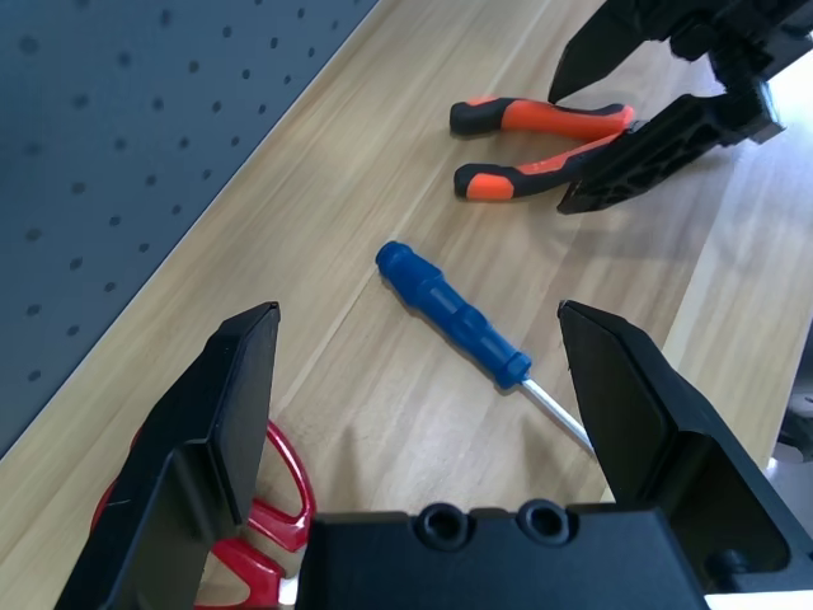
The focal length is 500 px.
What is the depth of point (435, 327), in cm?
24.7
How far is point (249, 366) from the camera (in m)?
0.101
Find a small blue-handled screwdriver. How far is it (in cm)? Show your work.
Location: (422, 285)
Edges: (383, 247), (588, 449)
Size in the image = √((588 − 383)² + (449 − 247)²) = 288 px
Real size ≈ 13.4 cm
Depth = focal length × real size / size in the image = 500 × 13.4 / 288 = 23.3 cm
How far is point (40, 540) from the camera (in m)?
0.224
